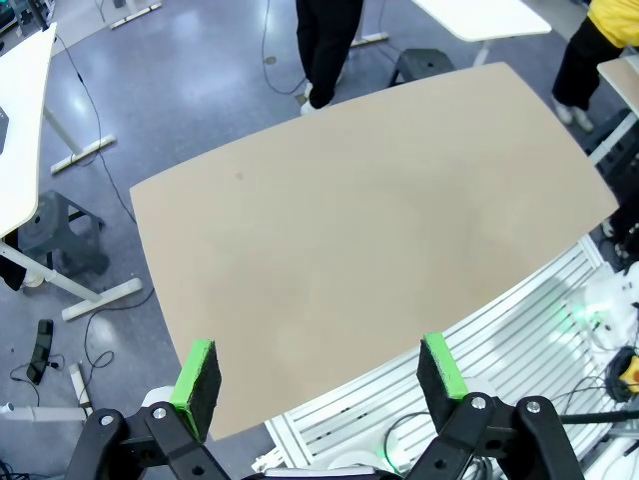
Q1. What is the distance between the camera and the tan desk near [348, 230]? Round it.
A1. 0.8 m

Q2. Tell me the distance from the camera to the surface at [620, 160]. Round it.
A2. 1.8 m

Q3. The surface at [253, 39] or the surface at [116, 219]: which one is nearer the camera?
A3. The surface at [116, 219]

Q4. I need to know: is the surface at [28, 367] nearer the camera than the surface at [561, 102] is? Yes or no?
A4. Yes

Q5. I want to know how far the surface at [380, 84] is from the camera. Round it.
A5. 2.1 m

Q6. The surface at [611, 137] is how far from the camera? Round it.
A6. 1.4 m

